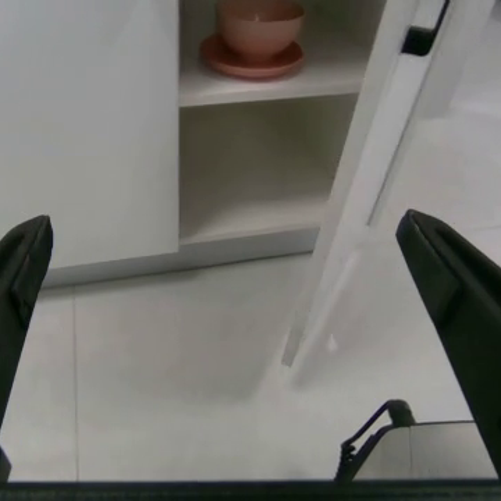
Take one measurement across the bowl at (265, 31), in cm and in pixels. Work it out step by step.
True size ≈ 12.9 cm
Edge pixels: (217, 31), (299, 31)
Apparent size = 299 - 217 = 82 px
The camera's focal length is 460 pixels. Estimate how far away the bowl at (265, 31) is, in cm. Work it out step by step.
Depth = focal length * true size / apparent size = 460 * 12.9 / 82 = 72.4 cm
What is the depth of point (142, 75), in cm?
61.5
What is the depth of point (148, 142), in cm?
68.8
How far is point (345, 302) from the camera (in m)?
0.918
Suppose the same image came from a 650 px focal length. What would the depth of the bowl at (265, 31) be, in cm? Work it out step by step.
Depth = focal length * true size / apparent size = 650 * 12.9 / 82 = 102.3 cm
